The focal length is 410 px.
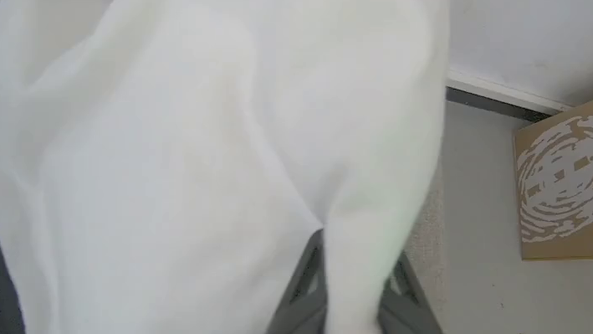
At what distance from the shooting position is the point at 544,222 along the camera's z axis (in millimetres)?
637

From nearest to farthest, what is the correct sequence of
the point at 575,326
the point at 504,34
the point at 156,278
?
the point at 156,278 → the point at 504,34 → the point at 575,326

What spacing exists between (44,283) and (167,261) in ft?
0.155

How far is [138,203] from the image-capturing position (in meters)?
0.139

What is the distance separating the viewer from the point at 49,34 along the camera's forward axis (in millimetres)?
155

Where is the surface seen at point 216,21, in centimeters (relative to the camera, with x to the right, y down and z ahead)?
(-2.6, -4.7, 14.2)

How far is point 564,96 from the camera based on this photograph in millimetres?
688

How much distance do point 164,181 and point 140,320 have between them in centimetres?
4.3

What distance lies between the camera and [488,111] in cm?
72.5

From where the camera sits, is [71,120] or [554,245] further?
[554,245]

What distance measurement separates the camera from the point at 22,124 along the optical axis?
0.492 ft

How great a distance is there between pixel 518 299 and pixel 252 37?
0.687 meters

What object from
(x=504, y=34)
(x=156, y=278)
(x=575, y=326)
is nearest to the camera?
(x=156, y=278)

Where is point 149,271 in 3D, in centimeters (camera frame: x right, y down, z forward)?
(-4.5, 3.3, 13.3)

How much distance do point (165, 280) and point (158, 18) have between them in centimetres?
8.7

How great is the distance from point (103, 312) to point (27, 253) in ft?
0.127

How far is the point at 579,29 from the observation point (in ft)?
1.686

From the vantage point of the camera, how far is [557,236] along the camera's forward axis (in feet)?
2.002

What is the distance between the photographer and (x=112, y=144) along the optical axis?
146 mm

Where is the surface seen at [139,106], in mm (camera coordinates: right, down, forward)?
(-52, -20, 146)

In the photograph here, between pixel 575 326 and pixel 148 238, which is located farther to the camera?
pixel 575 326

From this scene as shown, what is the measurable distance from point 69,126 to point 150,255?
0.054 metres
